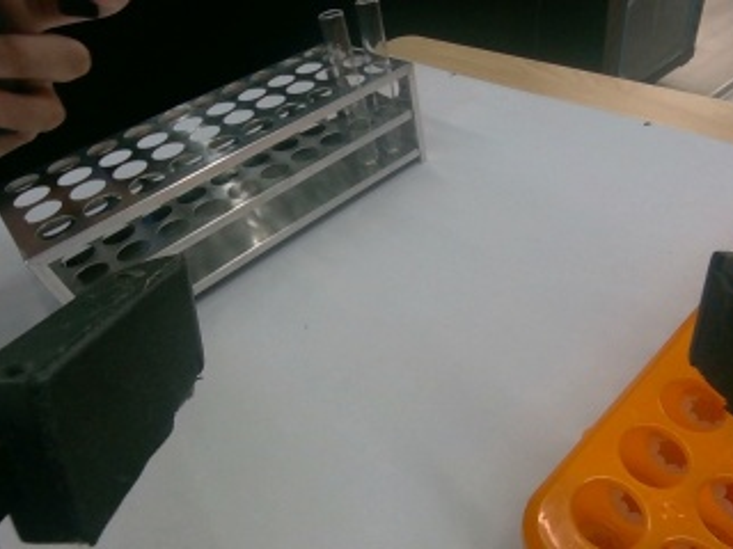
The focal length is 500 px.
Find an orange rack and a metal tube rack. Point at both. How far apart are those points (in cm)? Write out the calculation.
Orange rack: at (672, 481), depth ≈ 13.6 cm
Metal tube rack: at (237, 163), depth ≈ 27.4 cm
Gap across the image ≈ 20.5 cm
Depth gap = 27.4 − 13.6 = 13.8 cm
Distance = √(gap across the image² + depth gap²) = √(20.5² + 13.8²) = 24.7 cm
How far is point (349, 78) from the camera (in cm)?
31.9
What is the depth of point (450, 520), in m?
0.183
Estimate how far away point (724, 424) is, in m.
0.144
